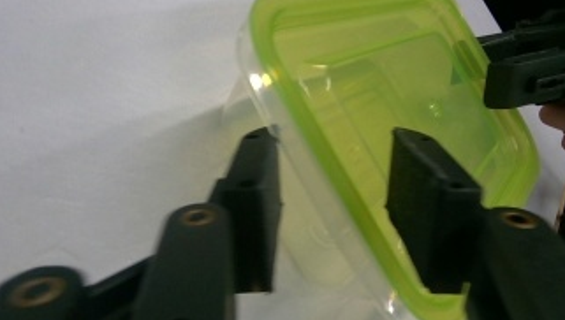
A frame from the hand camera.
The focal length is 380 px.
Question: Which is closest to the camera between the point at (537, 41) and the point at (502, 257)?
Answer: The point at (502, 257)

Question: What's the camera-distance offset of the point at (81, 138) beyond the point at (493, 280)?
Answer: 0.052 m

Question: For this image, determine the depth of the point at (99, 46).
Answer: 0.132 m

